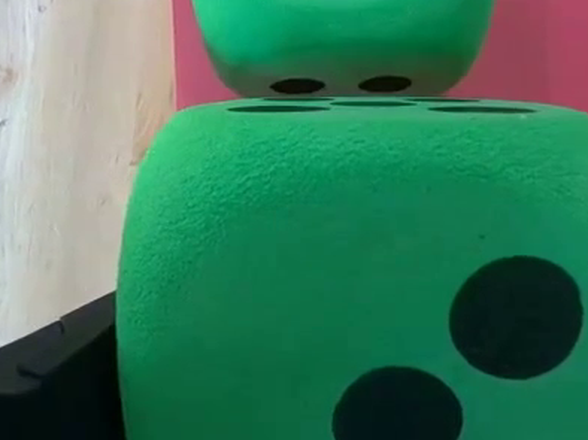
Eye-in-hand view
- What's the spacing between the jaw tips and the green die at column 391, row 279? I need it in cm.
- It measures 4.8 cm.
